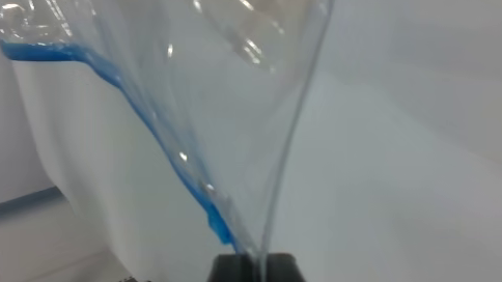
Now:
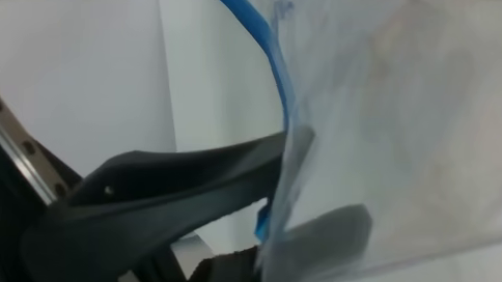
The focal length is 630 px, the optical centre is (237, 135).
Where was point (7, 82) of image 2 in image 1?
out of view
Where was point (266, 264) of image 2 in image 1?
on the gripper
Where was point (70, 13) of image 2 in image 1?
out of view
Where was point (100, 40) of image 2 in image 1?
out of view
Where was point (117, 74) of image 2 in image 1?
out of view
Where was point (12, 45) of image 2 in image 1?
out of view
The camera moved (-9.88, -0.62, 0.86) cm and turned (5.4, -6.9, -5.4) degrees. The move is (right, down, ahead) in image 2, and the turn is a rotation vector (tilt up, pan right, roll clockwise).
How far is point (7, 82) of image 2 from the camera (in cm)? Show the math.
Match in image 1: out of view, so can't triangulate
Estimated depth ≈ 77.1 cm
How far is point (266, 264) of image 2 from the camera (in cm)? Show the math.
Match in image 1: it moves with the camera, so can't triangulate
Estimated depth ≈ 10.9 cm
